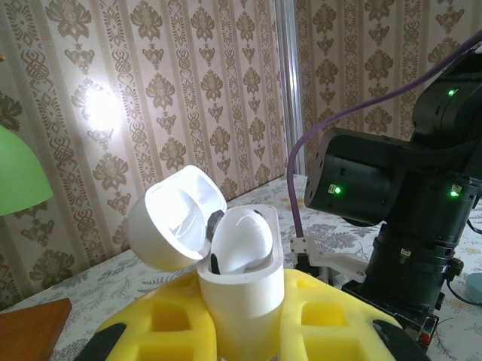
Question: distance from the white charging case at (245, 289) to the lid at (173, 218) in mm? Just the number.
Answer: 24

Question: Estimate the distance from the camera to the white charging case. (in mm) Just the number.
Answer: 63

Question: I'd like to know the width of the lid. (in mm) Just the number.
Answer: 22

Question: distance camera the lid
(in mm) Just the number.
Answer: 72

